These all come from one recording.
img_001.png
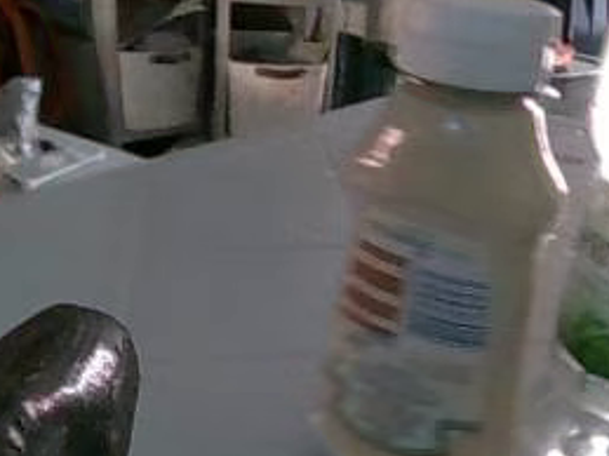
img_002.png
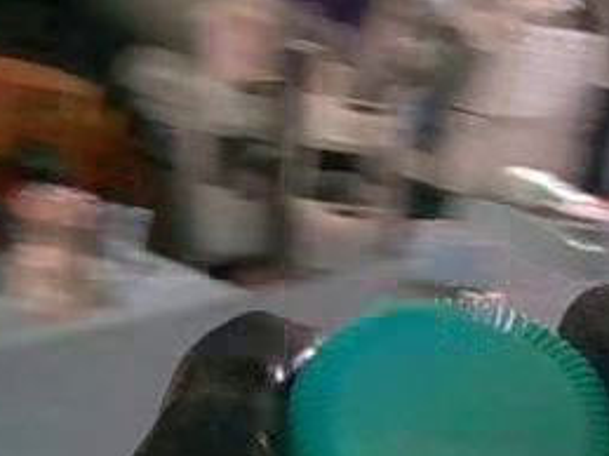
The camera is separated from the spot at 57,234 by 130.9 centimeters.
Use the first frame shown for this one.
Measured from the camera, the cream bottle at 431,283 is 22.1 centimeters away.
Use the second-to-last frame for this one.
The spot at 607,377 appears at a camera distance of 23.1 centimeters.
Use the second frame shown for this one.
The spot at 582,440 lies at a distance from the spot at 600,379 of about 1.0 centimeters.
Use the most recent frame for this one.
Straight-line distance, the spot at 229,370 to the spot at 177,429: 1.0 centimeters.
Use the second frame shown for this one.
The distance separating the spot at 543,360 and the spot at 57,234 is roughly 127.6 centimeters.
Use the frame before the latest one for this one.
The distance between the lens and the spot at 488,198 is 21.7 centimeters.
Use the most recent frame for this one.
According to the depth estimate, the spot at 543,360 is 8.3 centimeters from the camera.
